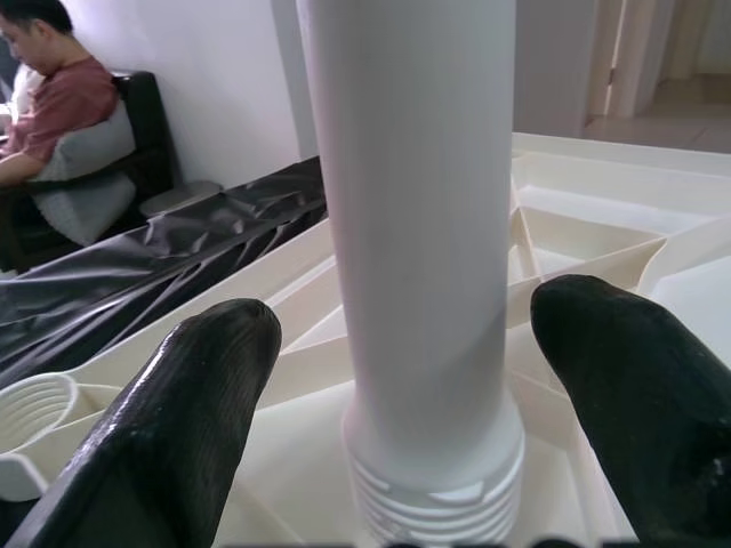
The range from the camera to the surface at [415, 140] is 2.9 inches.
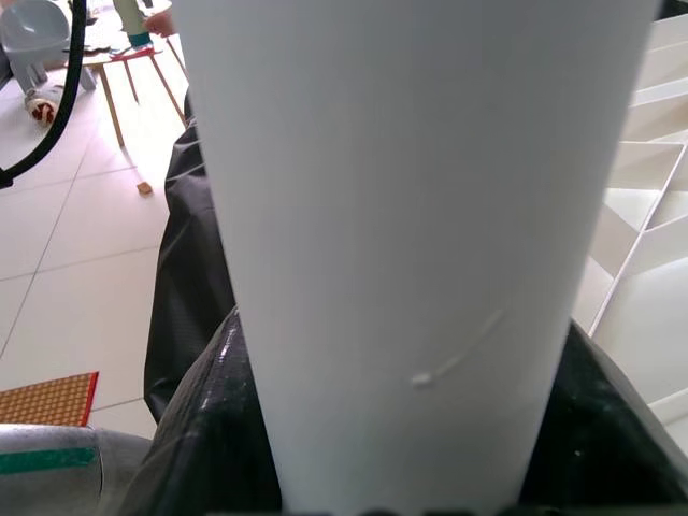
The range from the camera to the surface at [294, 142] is 1.9 inches.
